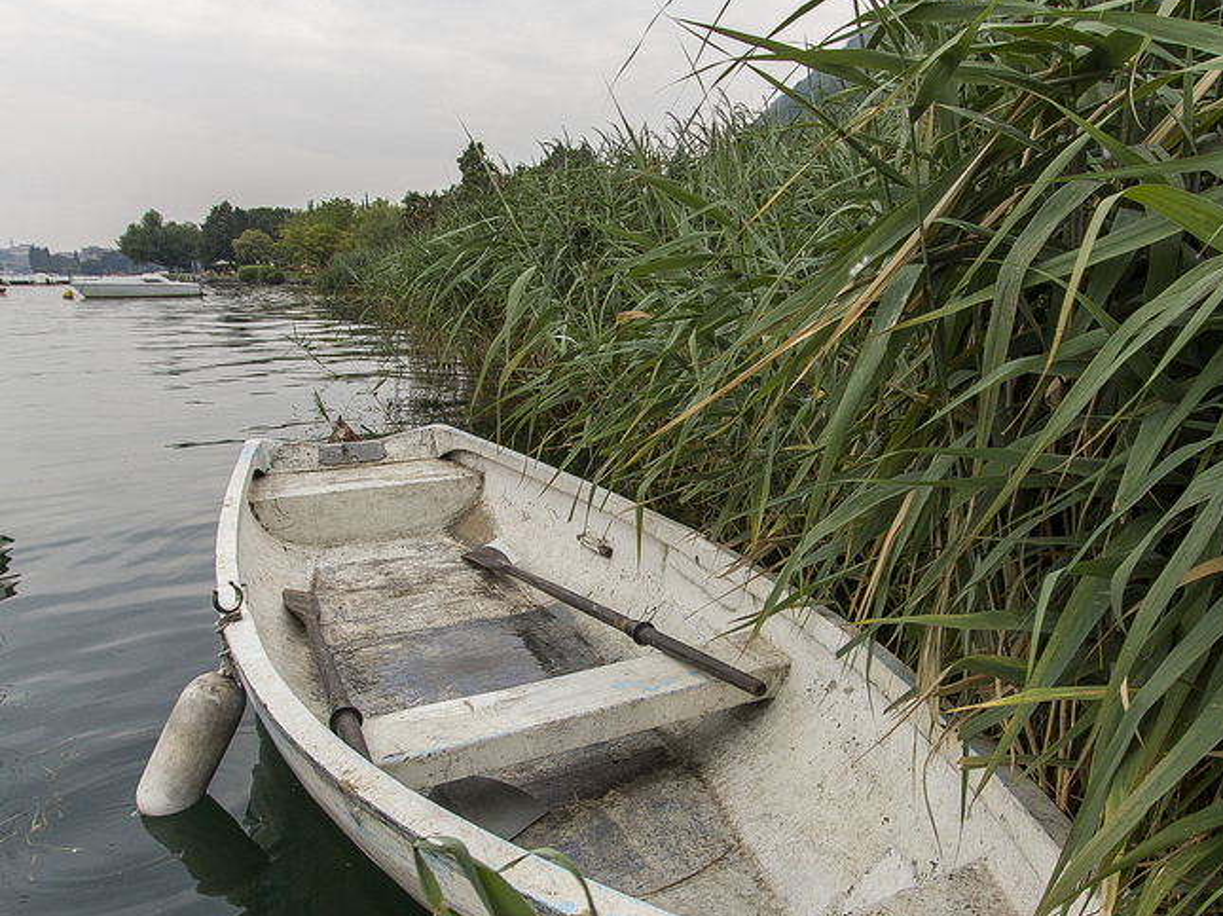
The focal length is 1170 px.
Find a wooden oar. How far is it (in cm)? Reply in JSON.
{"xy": [619, 621], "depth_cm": 431.2}
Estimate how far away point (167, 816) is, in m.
4.026
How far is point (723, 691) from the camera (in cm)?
358.8
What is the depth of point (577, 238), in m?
6.456
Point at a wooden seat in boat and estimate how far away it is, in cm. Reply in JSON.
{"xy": [548, 717], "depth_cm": 336.2}
